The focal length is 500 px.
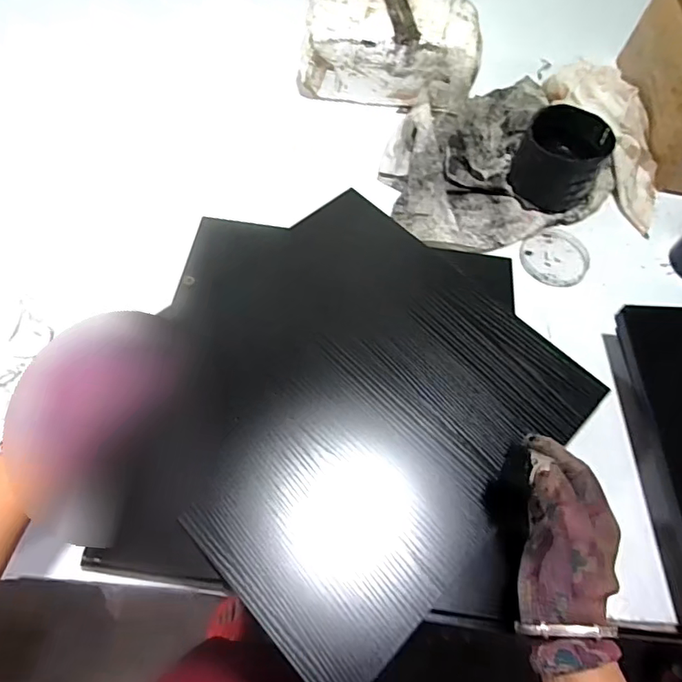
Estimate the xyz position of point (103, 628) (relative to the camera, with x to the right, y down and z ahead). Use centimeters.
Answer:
(-60.4, 73.2, 127.4)

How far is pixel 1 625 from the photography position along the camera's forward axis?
1.189 metres

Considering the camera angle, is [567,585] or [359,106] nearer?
[567,585]

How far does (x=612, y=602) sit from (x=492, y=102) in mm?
662

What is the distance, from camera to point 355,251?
56.0cm

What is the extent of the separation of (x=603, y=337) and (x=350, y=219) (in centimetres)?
32.7

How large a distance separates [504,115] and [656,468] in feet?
1.753

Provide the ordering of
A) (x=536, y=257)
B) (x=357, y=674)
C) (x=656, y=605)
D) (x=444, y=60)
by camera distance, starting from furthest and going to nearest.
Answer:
(x=444, y=60) > (x=536, y=257) > (x=656, y=605) > (x=357, y=674)

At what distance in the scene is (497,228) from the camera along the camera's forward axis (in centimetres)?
65.2

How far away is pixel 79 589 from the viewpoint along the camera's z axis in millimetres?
1273

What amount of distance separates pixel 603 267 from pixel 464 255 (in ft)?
0.646

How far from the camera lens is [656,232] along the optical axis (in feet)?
2.232

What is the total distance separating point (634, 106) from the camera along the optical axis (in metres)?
0.736

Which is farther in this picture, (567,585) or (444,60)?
(444,60)

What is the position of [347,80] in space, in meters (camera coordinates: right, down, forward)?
(0.010, -0.379, 0.727)

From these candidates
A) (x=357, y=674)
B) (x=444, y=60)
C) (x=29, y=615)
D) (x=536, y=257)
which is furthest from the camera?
(x=29, y=615)

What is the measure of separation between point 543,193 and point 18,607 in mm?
1456

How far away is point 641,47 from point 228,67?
66.7 cm

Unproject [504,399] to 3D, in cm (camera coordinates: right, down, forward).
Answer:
(16.1, 5.8, 49.2)

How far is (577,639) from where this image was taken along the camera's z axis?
0.320m

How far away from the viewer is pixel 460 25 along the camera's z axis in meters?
0.694

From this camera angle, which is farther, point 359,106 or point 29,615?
point 29,615

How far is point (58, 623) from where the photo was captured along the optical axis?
1.247 metres
